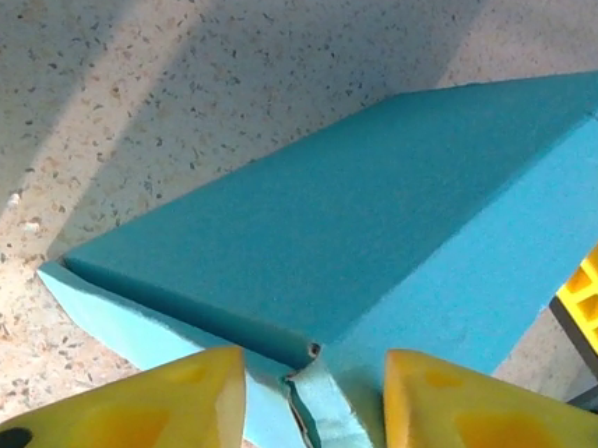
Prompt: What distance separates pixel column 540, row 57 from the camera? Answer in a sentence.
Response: It's 41.2 cm away.

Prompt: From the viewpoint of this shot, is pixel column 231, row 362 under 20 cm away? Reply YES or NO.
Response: YES.

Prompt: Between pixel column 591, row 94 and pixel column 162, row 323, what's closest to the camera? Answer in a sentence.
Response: Pixel column 162, row 323 is closer.

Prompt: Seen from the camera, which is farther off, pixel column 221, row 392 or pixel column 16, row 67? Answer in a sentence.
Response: That would be pixel column 16, row 67.

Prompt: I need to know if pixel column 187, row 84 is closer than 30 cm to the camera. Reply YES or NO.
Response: YES.

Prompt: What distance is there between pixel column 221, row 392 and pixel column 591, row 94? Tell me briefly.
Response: Roughly 16.8 cm.

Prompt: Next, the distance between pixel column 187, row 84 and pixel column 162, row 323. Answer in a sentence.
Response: My estimate is 11.9 cm.

